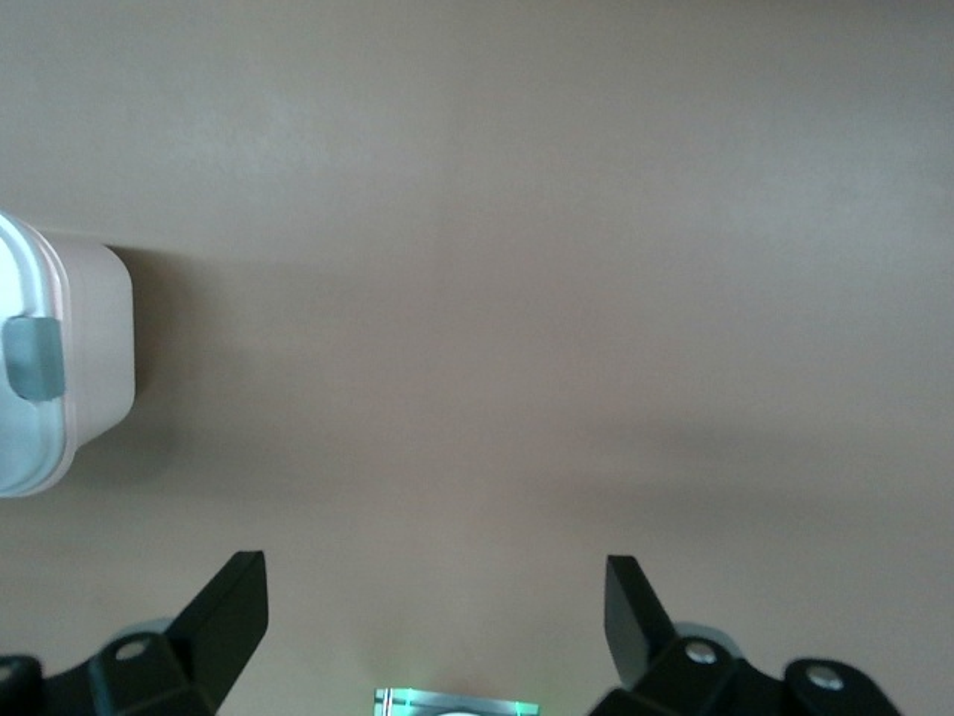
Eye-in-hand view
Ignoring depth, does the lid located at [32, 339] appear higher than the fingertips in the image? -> Yes.
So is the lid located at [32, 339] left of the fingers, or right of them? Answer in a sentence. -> To line up with the lid located at [32, 339], the gripper must shift left.
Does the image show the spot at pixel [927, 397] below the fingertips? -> No.
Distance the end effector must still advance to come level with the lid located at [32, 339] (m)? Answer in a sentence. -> In the gripper's forward direction, the gap from the tips to the lid located at [32, 339] measures 0.283 m.
